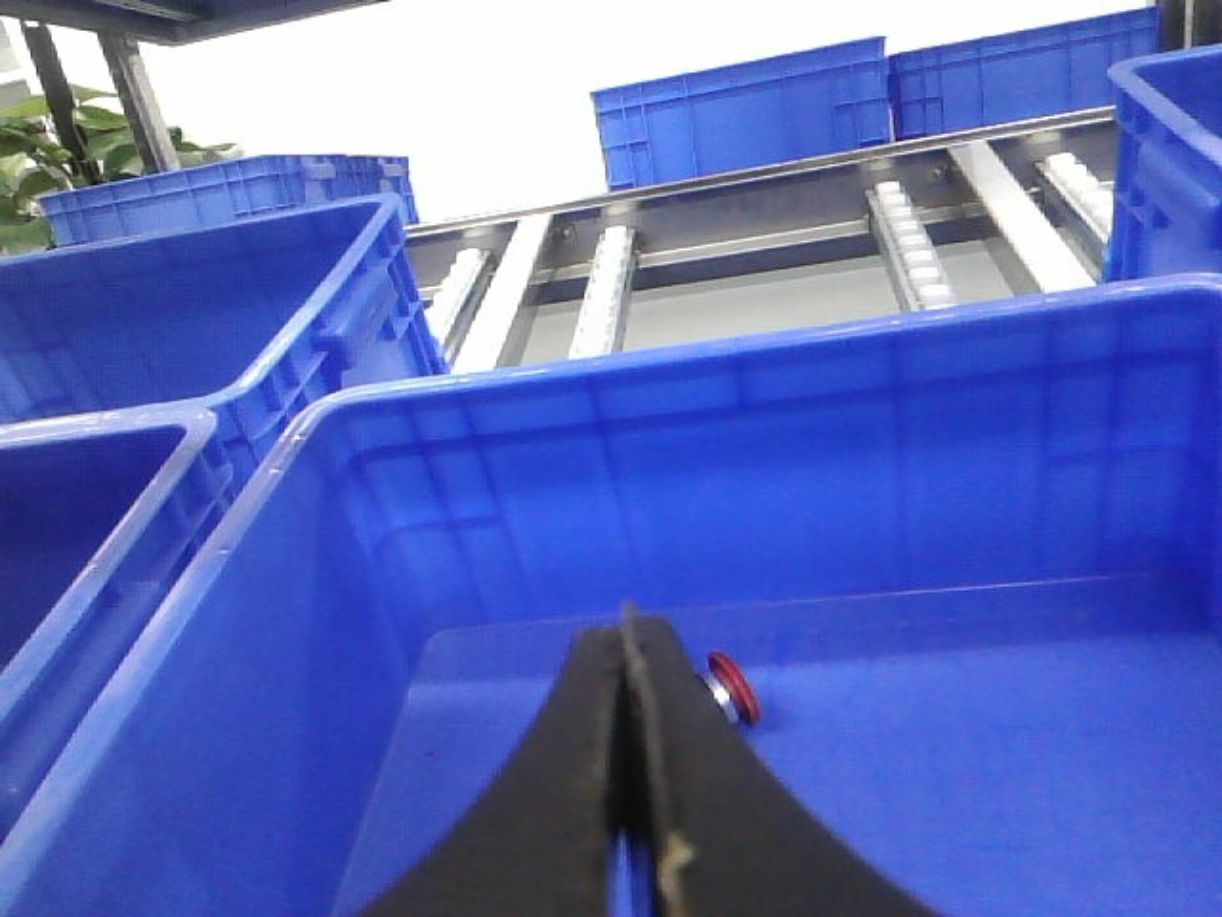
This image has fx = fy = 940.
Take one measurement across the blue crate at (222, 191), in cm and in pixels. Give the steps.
Real size ≈ 72.9 cm
Edge pixels: (45, 208), (409, 184)
Size in the image = √((409 - 45)² + (208 - 184)²) = 365 px
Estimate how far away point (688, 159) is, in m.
1.443
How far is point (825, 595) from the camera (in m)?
0.505
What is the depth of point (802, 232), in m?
1.086
